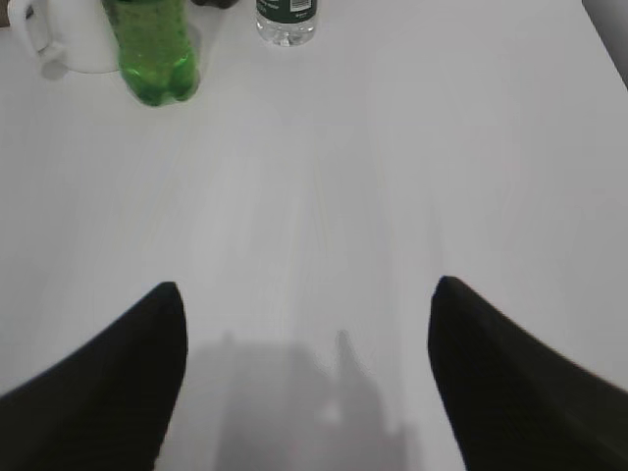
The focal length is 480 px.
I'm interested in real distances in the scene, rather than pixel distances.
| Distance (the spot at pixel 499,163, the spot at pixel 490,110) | 6 cm |
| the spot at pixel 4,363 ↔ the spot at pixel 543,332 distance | 33 cm |
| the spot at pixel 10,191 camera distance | 35 cm |
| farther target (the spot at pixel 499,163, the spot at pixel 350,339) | The spot at pixel 499,163 |
